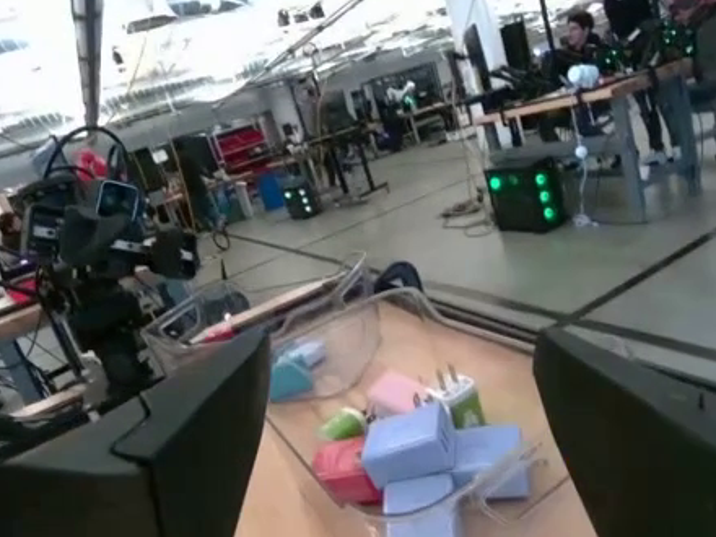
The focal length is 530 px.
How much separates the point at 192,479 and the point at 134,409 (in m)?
0.012

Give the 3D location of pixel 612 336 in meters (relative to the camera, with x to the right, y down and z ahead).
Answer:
(1.017, 0.269, 2.106)

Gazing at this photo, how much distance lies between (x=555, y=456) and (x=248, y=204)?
5.289m

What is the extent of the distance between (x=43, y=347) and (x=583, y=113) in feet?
10.108

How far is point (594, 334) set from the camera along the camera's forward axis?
2161mm

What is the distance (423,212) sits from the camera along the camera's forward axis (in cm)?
509.1

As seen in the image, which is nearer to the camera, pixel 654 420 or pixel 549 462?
pixel 654 420

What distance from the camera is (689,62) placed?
314.9 cm

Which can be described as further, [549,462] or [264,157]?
[264,157]

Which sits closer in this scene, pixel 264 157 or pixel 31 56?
pixel 31 56

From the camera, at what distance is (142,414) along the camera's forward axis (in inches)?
2.71

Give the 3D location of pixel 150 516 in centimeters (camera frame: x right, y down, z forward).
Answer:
(-2.3, 2.8, 6.0)

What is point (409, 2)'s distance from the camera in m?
5.006

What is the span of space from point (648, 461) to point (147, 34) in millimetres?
5375

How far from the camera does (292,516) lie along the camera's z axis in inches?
15.41

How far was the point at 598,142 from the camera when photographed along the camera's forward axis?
10.314 ft

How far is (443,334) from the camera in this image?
0.611m

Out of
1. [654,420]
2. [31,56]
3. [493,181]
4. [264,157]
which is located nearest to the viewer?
[654,420]

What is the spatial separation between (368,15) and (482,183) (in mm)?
1956

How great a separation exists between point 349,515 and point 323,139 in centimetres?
524.0

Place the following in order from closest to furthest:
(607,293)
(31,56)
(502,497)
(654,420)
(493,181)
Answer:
(654,420) < (502,497) < (607,293) < (493,181) < (31,56)

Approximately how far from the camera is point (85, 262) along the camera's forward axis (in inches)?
22.14

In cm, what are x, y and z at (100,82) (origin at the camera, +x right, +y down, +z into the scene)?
(-210.6, -152.2, 427.4)
